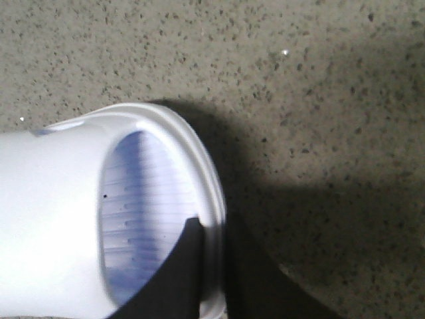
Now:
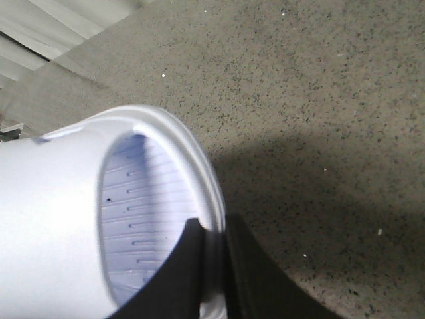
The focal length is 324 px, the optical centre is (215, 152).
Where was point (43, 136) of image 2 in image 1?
moved
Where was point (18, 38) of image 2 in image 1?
out of view
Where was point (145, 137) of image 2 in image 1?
moved
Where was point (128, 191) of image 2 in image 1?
moved
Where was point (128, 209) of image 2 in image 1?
moved
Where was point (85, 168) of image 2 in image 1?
moved
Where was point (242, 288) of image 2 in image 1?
on the gripper
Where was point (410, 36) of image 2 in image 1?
out of view
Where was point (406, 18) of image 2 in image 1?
out of view
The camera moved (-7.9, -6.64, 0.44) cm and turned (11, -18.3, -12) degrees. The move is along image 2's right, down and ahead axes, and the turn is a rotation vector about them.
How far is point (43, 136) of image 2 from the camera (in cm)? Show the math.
Same point in image 1: it moved, so can't triangulate
Depth ~ 14.2 cm
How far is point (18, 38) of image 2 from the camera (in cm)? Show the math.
Same point in image 1: out of view, so can't triangulate
Depth ~ 79.2 cm
